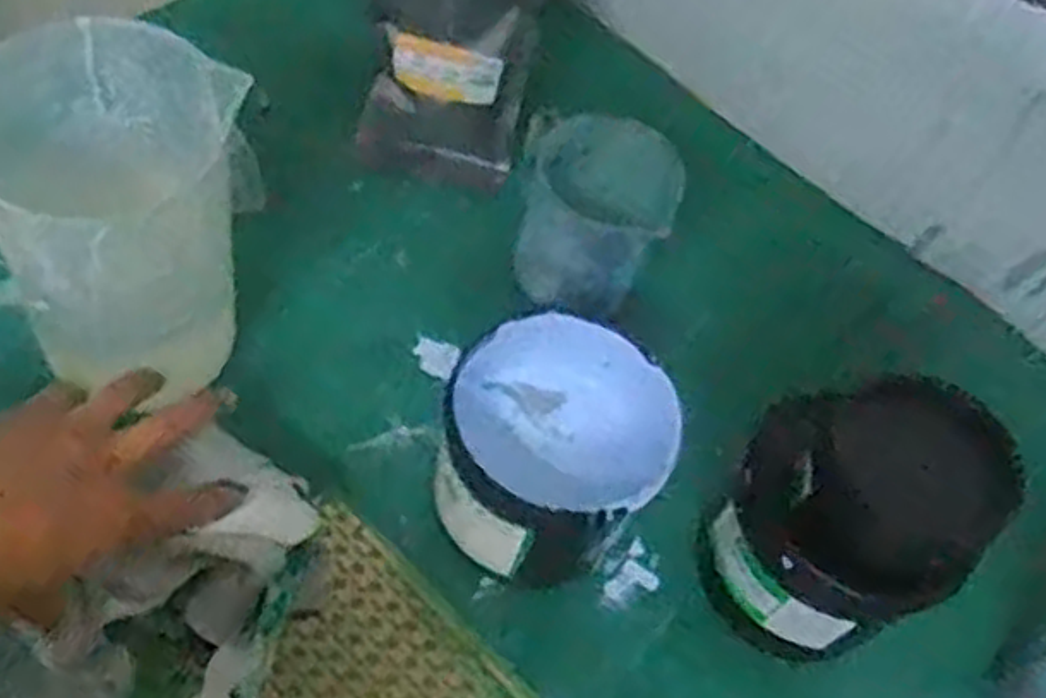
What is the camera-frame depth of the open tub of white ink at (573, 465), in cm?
59.9
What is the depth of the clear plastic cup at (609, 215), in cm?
70.1
